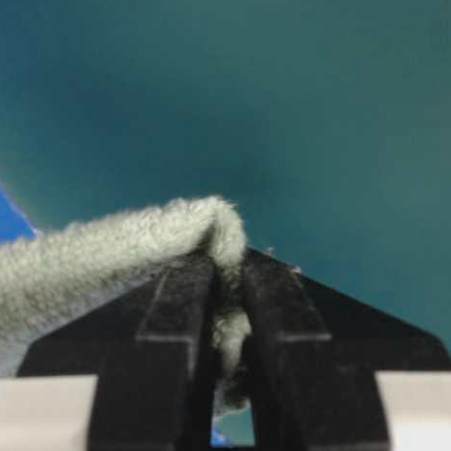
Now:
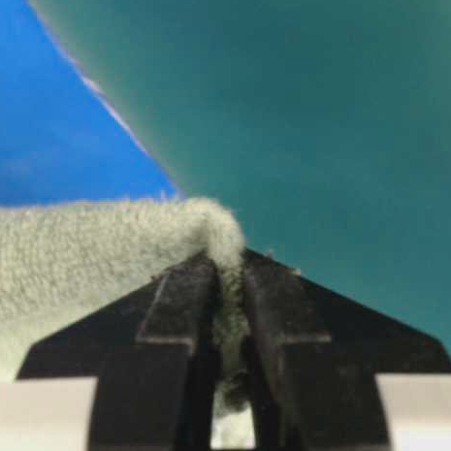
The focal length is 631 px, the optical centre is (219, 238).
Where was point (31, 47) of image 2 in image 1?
out of view
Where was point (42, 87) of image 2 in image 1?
out of view
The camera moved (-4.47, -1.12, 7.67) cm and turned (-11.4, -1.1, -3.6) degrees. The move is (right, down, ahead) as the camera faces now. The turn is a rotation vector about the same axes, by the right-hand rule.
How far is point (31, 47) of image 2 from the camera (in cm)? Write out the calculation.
Match in image 1: out of view, so can't triangulate
Depth by eye ≈ 35.1 cm
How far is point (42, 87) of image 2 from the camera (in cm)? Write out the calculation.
Match in image 1: out of view, so can't triangulate
Depth by eye ≈ 36.0 cm
